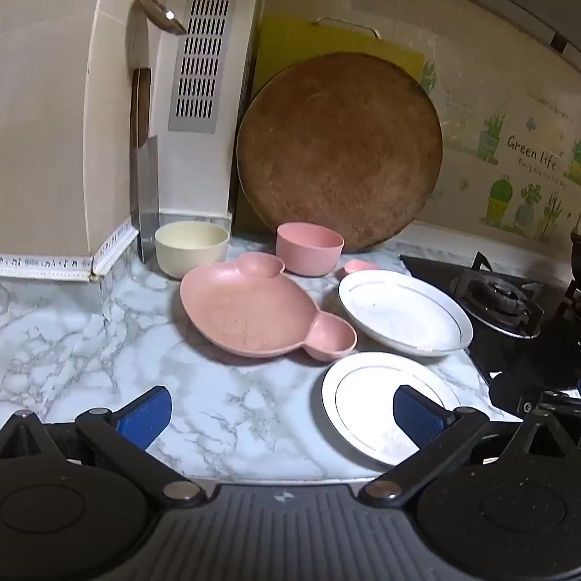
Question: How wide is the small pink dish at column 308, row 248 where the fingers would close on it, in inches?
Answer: 4.2 inches

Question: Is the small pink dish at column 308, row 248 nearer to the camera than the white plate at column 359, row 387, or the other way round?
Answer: the white plate

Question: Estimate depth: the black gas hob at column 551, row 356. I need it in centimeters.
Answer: 46.4 centimeters

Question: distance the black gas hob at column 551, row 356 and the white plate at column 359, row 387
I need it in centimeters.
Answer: 40.6 centimeters

